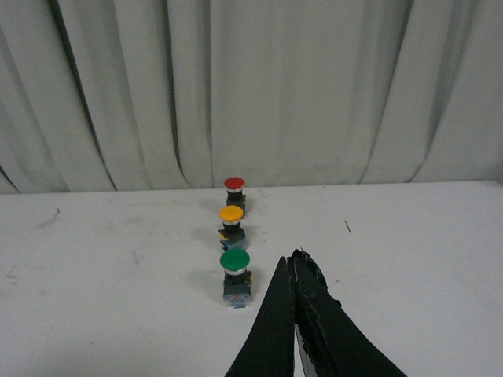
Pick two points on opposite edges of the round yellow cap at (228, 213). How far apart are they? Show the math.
Real size ≈ 3.7 cm
Endpoints: (219, 213), (243, 213)
Apparent size = 243 − 219 = 24 px
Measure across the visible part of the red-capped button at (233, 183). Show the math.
Real size ≈ 3.7 cm
Endpoints: (224, 183), (244, 183)
Apparent size = 244 − 224 = 20 px
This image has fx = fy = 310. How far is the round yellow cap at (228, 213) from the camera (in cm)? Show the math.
Depth = focal length × real size / apparent size = 310 × 3.7 / 24 = 47.8 cm
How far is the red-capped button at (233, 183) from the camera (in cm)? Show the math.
Depth = focal length × real size / apparent size = 310 × 3.7 / 20 = 57.4 cm
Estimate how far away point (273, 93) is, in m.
0.595
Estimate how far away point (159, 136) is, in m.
0.631
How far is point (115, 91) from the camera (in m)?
0.591
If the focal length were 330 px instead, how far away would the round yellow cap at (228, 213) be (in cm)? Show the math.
Depth = focal length × real size / apparent size = 330 × 3.7 / 24 = 50.9 cm
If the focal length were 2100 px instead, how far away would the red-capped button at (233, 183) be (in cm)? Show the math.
Depth = focal length × real size / apparent size = 2100 × 3.7 / 20 = 388.5 cm
